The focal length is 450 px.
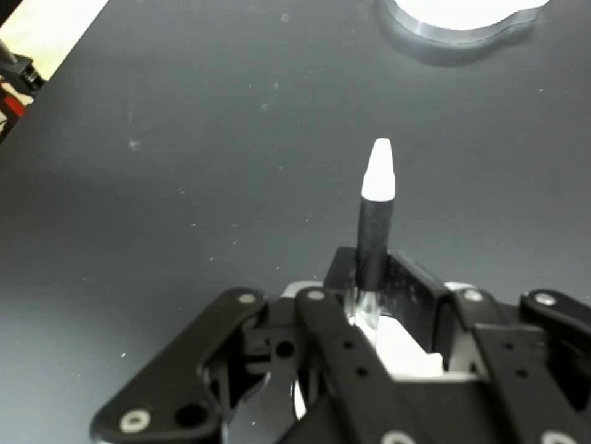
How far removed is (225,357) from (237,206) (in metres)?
0.301

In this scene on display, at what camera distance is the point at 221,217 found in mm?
393

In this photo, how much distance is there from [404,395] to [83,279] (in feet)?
1.151

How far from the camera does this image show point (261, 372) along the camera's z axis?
0.352 feet

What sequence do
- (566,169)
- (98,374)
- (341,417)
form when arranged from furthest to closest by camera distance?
1. (566,169)
2. (98,374)
3. (341,417)

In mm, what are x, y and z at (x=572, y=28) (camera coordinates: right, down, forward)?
(285, -199, 470)

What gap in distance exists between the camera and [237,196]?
401 millimetres

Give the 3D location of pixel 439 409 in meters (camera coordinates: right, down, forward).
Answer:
(0.028, 0.036, 0.087)

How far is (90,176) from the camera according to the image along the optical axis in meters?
0.411

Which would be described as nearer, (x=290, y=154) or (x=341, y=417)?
(x=341, y=417)

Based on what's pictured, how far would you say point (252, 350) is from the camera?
0.105 meters

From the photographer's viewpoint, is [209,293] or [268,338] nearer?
[268,338]

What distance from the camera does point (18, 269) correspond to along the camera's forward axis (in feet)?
1.237

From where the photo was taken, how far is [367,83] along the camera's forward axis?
17.59 inches

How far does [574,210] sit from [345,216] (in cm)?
19.6

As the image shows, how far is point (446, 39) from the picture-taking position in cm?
46.1

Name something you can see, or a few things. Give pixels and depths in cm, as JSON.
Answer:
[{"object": "pen", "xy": [375, 234], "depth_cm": 15.8}]

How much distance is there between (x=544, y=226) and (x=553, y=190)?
37mm
